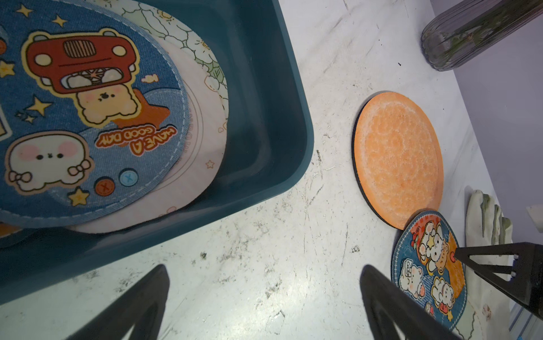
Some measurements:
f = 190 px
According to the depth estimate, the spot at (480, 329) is 334 mm from the camera.
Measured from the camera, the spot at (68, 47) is 156 mm away.
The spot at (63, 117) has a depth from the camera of 150 mm.
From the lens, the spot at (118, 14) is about 185 mm away.
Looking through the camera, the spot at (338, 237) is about 254 mm away.
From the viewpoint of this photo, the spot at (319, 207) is 249 mm away.
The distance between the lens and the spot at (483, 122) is 419 mm.
